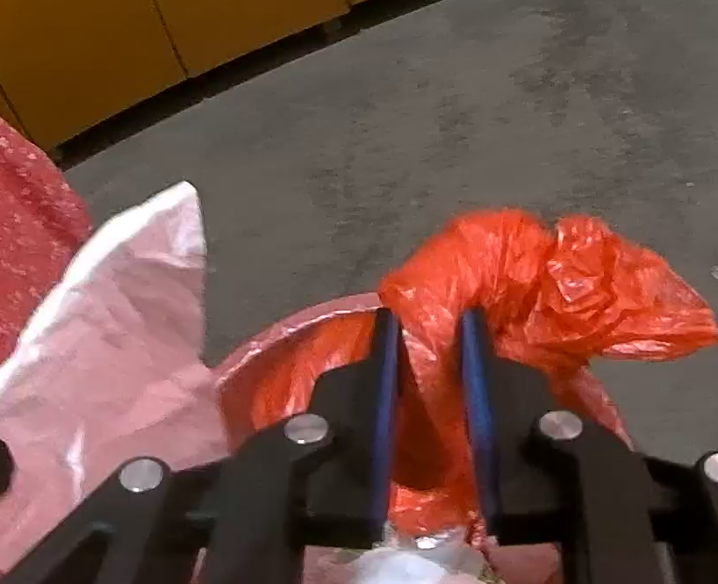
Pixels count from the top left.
In this image, the depth of the surface at [256, 97] is roughly one hundred four centimetres.
From the camera, the surface at [130, 2] is more distant than the surface at [506, 427] by seventy-eight centimetres.
Seen from the camera, the surface at [448, 328] lies at a depth of twelve centimetres.
Along the camera's viewing axis, the surface at [93, 185] is one hundred one centimetres out.
The camera sees the surface at [277, 65] at a depth of one hundred nine centimetres.
